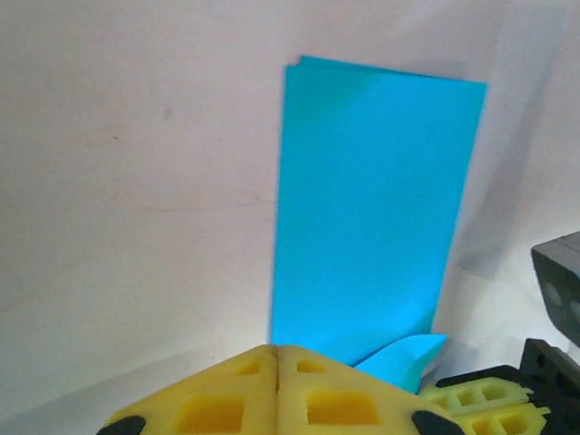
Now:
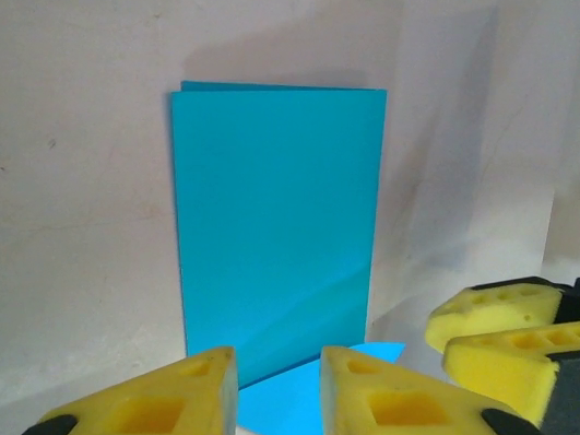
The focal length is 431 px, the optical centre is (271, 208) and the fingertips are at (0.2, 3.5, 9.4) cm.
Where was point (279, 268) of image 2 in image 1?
[363, 264]
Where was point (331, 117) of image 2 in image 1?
[432, 109]
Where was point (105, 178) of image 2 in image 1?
[214, 158]
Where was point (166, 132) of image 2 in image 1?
[278, 110]
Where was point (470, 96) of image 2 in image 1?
[554, 99]
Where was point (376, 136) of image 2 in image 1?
[469, 132]
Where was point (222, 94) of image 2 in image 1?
[336, 73]
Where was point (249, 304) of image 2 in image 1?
[331, 299]
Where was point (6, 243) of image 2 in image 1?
[110, 222]
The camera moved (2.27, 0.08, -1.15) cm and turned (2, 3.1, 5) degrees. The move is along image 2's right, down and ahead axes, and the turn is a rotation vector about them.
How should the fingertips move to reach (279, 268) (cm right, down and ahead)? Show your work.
Same point in image 1: (363, 264)
Lens distortion: small
With the camera's turn undone = (363, 264) rotated by (-2, -3.1, -5) degrees = (344, 272)
Disparity in x = 344 - 279 = 65 px
Pixels from centre = 344 - 271 = 73 px
Depth = (focal length * move right - pixels from centre * move ahead) / disparity = (431 * 2.27 - 73 * (-1.15)) / 65 = (978.37 - (-83.95)) / 65 = 1062.32 / 65 = 16.3 cm
Right of the camera = (x - centre x) * depth / focal length = (279 - 271) * 16.3 / 431 = 0.3 cm
Down from the camera = (y - centre y) * depth / focal length = (268 - 208) * 16.3 / 431 = 2.3 cm
Offset = (right, down, depth) - fingertips = (0.3, 2.3, 16.3) - (0.2, 3.5, 9.4) = (0.1, -1.2, 6.9) cm
Between the fingers? no
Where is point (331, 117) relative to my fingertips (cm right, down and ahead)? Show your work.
Same point in image 1: (432, 109)
Lens distortion: small
With the camera's turn undone = (432, 109) rotated by (-2, -3.1, -5) degrees = (397, 114)
Disparity in x = 397 - 331 = 66 px
Pixels from centre = 397 - 271 = 126 px
Depth = (focal length * move right - pixels from centre * move ahead) / disparity = (431 * 2.27 - 126 * (-1.15)) / 66 = (978.37 - (-144.9)) / 66 = 1123.27 / 66 = 17.0 cm
Right of the camera = (x - centre x) * depth / focal length = (331 - 271) * 17.0 / 431 = 2.4 cm
Down from the camera = (y - centre y) * depth / focal length = (117 - 208) * 17.0 / 431 = -3.6 cm
Offset = (right, down, depth) - fingertips = (2.4, -3.6, 17.0) - (0.2, 3.5, 9.4) = (2.2, -7.1, 7.6) cm
Between the fingers? no
